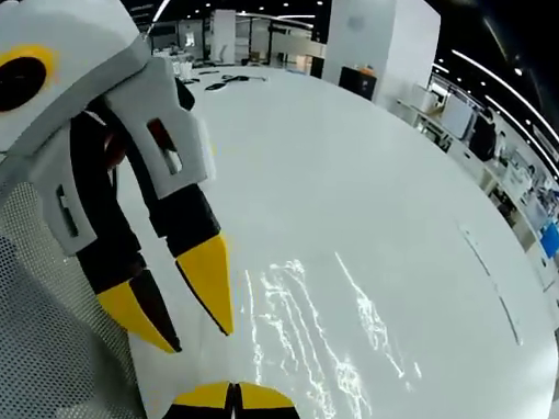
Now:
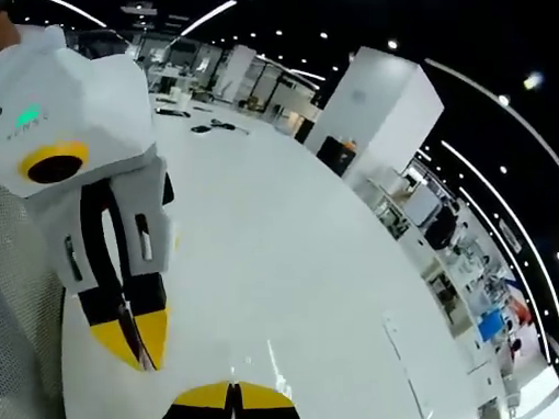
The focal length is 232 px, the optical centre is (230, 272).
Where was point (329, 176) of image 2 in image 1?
[359, 101]
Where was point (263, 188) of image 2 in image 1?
[302, 120]
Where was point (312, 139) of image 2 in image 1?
[328, 73]
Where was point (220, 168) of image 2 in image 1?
[251, 112]
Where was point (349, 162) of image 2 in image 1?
[372, 88]
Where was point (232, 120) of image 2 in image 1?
[243, 72]
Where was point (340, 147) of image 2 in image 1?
[358, 75]
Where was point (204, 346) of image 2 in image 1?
[297, 285]
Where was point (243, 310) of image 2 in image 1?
[329, 238]
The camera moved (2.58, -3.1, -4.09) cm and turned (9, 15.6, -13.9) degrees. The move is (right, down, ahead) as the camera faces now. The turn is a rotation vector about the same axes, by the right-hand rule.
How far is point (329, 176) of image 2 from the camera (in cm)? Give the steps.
In image 1: (359, 101)
Lens distortion: too large to triangulate
Estimated depth ≈ 109.6 cm
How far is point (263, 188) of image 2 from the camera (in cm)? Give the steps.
In image 1: (302, 120)
Lens distortion: too large to triangulate
Estimated depth ≈ 60.5 cm
